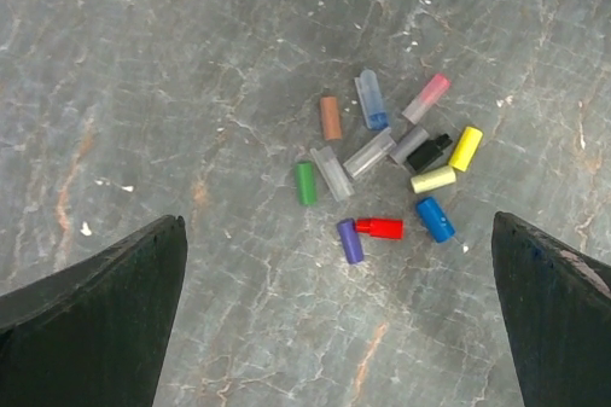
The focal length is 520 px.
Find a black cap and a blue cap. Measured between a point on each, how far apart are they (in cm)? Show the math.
Black cap: at (426, 155), depth ≈ 36.9 cm
Blue cap: at (430, 211), depth ≈ 36.4 cm
Offset in the image plane ≈ 4.0 cm
Depth offset = 36.9 − 36.4 = 0.5 cm
Distance = √(offset in the image plane² + depth offset²) = √(4.0² + 0.5²) = 4.0 cm
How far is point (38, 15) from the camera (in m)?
0.408
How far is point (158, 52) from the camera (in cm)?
39.8
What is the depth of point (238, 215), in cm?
39.1
